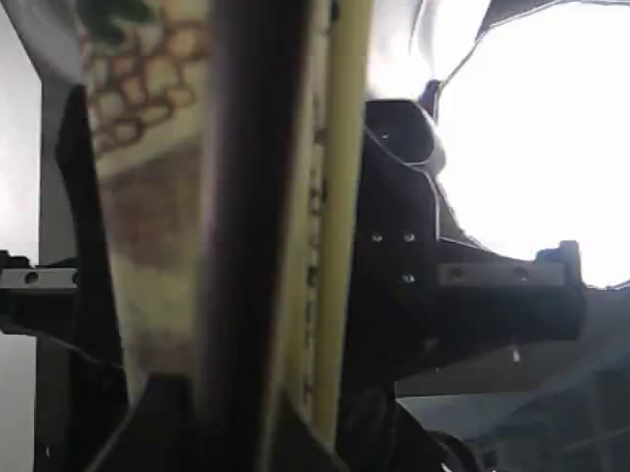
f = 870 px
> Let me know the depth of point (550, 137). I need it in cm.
299 centimetres.
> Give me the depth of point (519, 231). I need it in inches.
116 inches.
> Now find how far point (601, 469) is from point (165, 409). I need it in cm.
596 centimetres.
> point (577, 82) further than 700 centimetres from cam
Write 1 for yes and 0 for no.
0
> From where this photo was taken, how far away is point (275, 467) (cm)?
9 centimetres.
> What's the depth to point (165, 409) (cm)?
10 centimetres.
